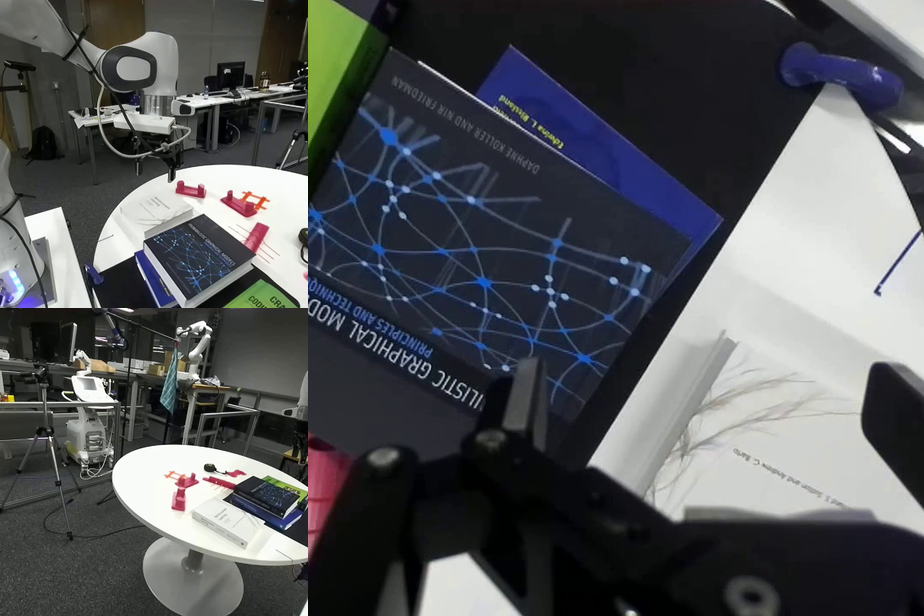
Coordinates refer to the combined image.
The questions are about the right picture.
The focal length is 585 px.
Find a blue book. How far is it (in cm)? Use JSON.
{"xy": [613, 163], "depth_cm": 39.8}
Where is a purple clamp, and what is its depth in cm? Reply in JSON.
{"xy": [840, 72], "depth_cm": 39.9}
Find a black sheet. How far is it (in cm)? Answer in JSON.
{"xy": [715, 78], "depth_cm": 42.1}
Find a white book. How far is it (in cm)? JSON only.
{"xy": [775, 452], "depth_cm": 44.3}
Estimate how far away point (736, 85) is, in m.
0.42
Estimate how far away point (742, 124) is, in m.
0.43
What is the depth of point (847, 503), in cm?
45.3
